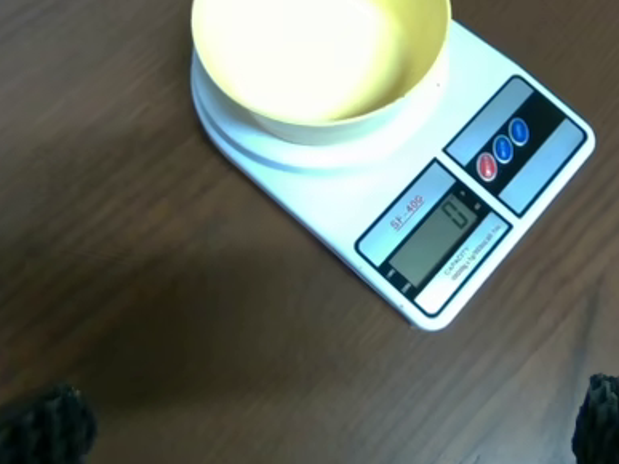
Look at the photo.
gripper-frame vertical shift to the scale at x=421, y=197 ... Down: 33 mm
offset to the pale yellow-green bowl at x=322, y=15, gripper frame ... Left: 9 mm; up: 53 mm; forward: 236 mm
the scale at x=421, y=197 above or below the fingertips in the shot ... Above
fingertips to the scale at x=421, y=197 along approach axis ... 182 mm
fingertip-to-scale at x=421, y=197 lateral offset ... Right: 44 mm
